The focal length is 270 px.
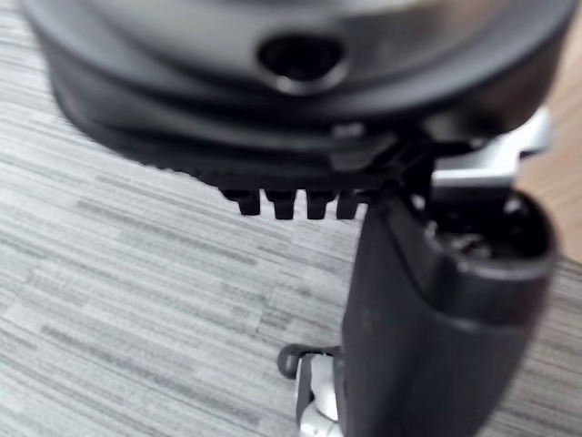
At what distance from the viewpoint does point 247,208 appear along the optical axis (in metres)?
0.10

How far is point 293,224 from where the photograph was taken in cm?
57.0

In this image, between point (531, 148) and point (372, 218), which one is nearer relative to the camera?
point (531, 148)

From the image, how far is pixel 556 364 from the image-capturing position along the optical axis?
1.547ft

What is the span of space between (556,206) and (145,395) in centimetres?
74.0

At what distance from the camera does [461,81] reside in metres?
0.04

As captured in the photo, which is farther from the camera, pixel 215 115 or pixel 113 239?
pixel 113 239

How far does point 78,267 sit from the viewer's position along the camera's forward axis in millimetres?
538

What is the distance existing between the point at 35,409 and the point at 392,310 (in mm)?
679

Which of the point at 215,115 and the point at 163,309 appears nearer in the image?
the point at 215,115

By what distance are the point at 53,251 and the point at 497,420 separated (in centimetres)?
87.5

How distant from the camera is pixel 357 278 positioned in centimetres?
7.5

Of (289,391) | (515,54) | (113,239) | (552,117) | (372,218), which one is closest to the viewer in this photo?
(515,54)

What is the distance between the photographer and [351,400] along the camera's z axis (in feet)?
0.28

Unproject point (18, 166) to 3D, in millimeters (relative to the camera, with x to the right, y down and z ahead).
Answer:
(-668, -164, 624)

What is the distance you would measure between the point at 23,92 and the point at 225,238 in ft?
2.37

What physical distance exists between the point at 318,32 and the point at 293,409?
523 mm

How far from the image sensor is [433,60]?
4.3cm

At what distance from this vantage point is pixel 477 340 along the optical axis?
4.9cm

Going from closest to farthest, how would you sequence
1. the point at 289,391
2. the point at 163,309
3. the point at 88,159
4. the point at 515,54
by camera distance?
the point at 515,54 → the point at 289,391 → the point at 163,309 → the point at 88,159

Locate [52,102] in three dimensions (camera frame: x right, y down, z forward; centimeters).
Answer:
(-65.4, -34.7, 69.4)

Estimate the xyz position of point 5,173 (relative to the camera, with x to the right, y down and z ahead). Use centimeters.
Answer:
(-69.3, -14.6, 61.7)

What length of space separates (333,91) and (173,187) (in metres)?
0.64
